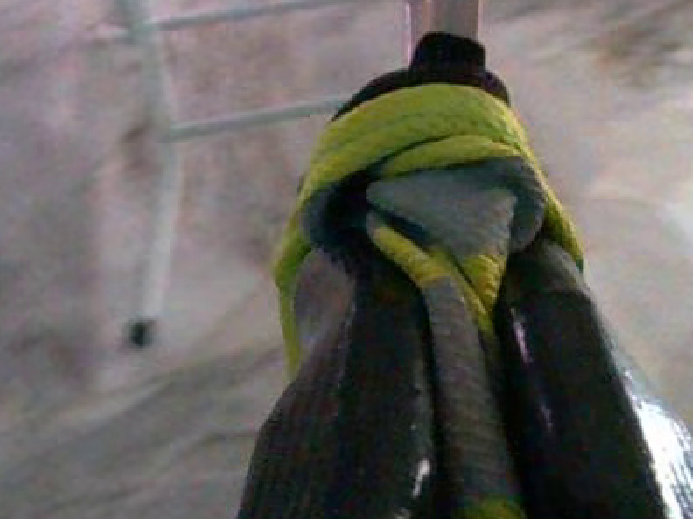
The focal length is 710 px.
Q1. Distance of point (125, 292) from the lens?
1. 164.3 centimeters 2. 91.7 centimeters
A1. 2. 91.7 centimeters

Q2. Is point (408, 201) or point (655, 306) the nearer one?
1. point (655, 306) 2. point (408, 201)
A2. 2. point (408, 201)

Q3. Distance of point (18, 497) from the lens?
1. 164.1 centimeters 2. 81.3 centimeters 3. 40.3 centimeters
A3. 2. 81.3 centimeters

